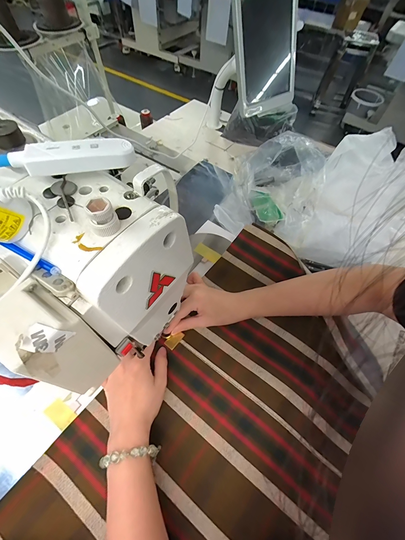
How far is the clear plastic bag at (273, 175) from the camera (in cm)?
53.0
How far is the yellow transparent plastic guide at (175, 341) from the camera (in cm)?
39.0
